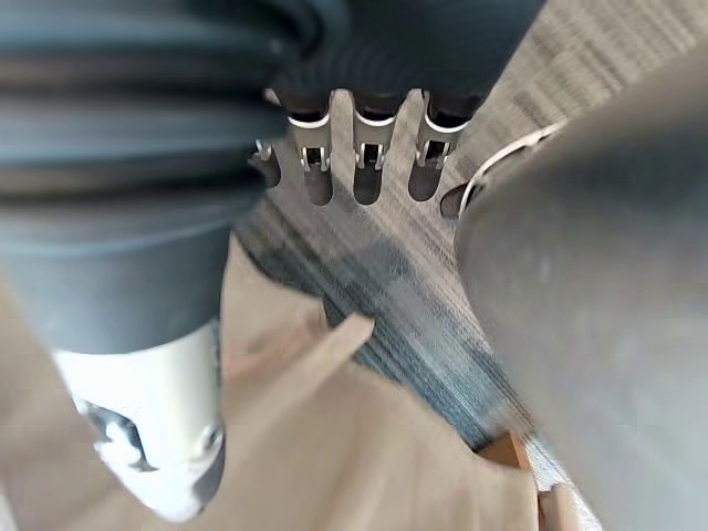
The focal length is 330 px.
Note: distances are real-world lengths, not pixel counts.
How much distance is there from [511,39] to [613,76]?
0.658 m

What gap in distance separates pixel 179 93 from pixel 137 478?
0.221ft

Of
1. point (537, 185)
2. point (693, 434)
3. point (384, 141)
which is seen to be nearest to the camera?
point (693, 434)

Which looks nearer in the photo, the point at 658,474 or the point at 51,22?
the point at 51,22

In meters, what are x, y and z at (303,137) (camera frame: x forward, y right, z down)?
(0.130, -0.016, -0.055)

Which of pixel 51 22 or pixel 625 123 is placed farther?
pixel 625 123

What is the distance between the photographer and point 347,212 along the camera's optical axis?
60.9 centimetres

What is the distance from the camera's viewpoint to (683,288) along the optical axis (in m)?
0.066

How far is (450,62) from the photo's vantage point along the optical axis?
0.064 m

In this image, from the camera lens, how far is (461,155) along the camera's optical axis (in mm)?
565

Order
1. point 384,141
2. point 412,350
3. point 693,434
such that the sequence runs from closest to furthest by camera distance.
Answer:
point 693,434 < point 384,141 < point 412,350

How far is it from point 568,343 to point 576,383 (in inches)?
0.41

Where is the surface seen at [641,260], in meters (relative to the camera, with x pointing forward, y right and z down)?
(0.073, 0.065, -0.004)

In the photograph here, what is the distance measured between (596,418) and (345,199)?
0.557m

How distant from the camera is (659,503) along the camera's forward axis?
0.071 m

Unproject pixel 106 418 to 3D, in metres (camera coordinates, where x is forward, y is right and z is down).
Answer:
(0.056, -0.040, 0.024)

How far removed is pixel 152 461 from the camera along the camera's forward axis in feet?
0.200

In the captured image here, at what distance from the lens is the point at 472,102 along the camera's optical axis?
9.1 centimetres

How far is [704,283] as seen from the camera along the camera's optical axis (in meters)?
0.063

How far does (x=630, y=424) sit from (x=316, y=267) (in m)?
0.567

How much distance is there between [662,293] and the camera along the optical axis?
69mm
